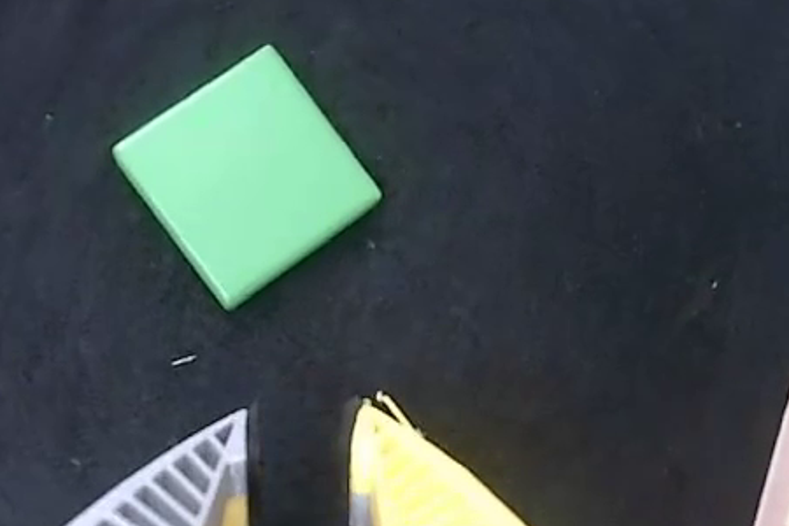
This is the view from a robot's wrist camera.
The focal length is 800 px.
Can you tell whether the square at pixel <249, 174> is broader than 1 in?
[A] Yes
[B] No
A
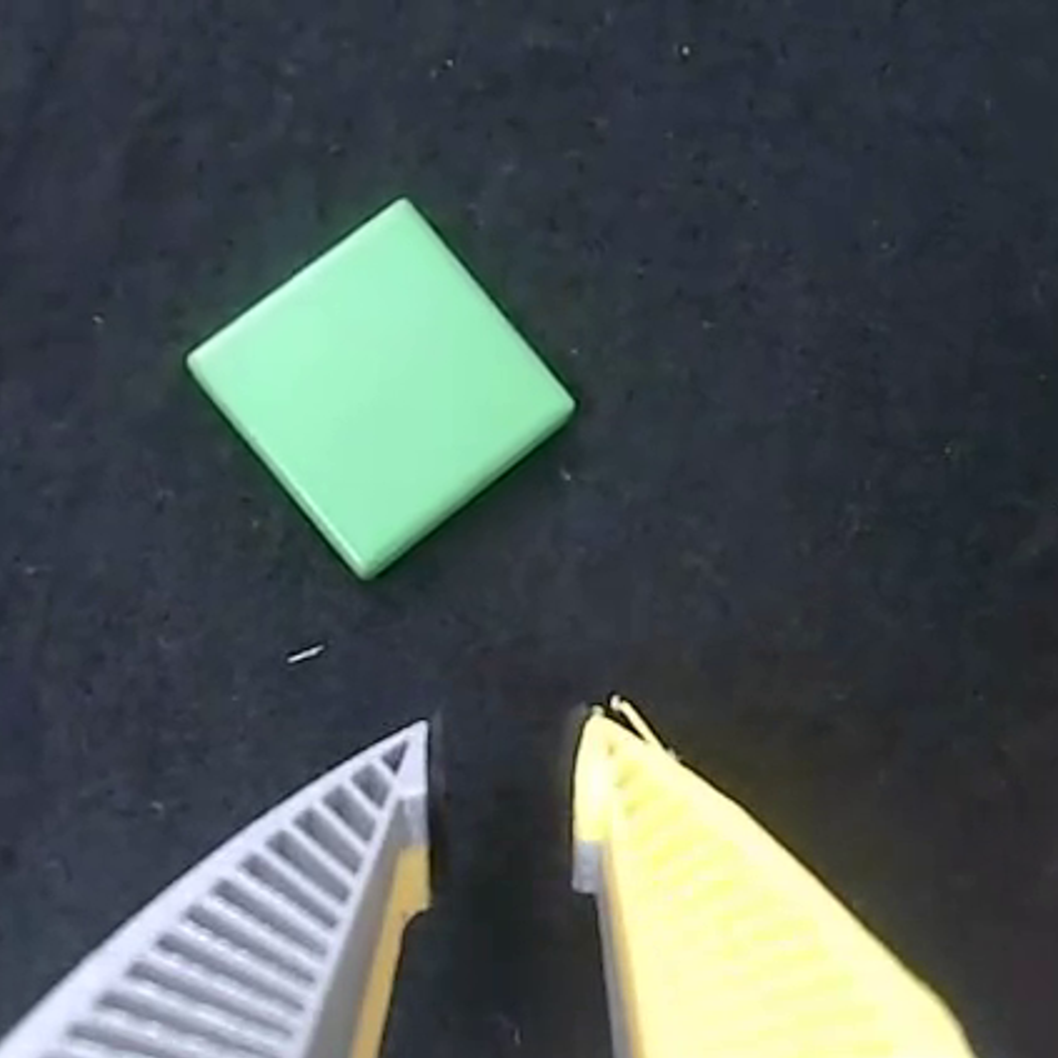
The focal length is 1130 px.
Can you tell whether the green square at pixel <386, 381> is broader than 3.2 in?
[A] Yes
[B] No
B
